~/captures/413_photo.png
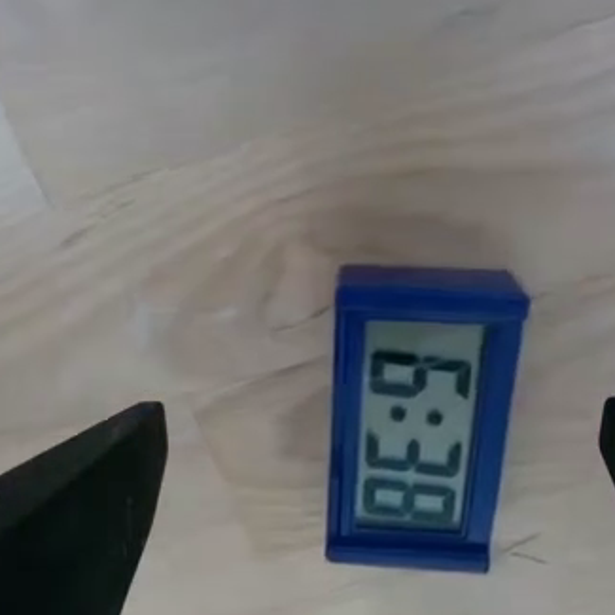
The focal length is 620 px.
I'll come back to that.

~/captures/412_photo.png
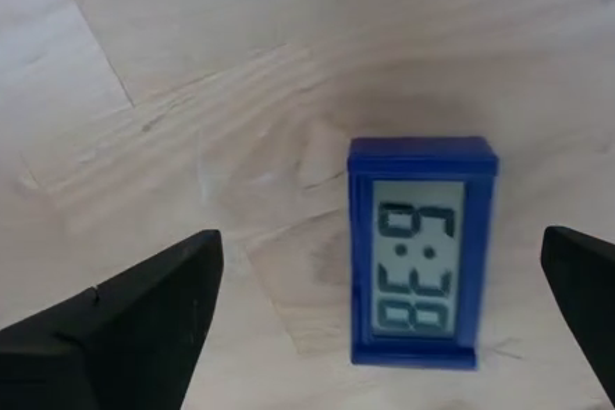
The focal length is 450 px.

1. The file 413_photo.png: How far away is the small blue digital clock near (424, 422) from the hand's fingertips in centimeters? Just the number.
2.4
